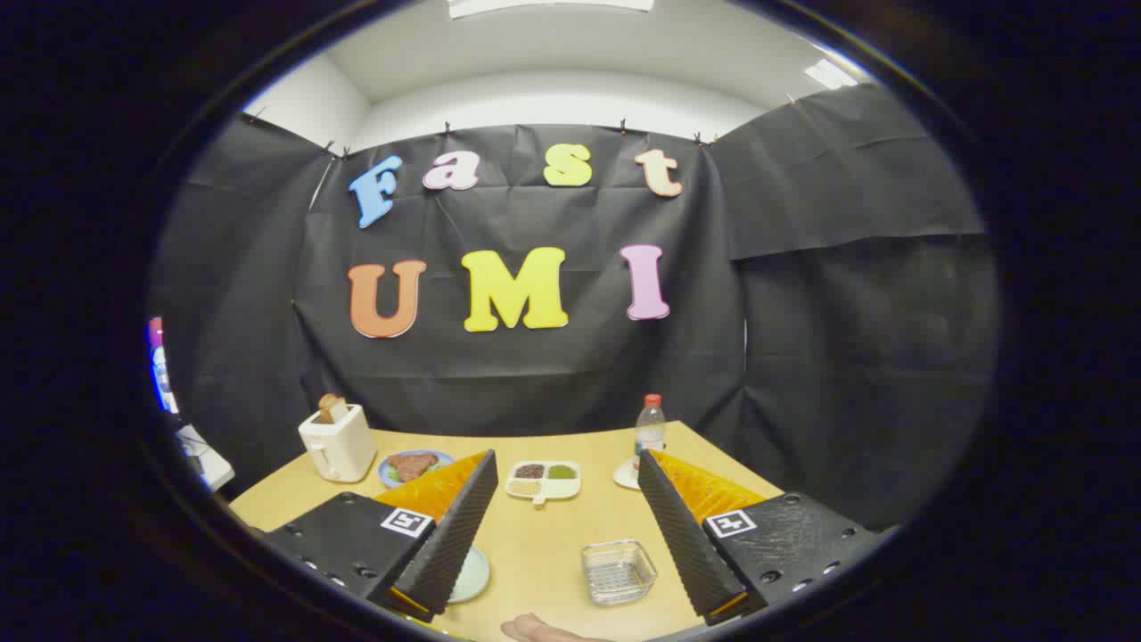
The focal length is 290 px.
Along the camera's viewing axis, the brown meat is 494mm out.
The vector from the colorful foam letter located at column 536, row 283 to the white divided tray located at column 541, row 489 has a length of 718mm.
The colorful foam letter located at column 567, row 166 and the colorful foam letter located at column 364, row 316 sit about 1021mm from each other.
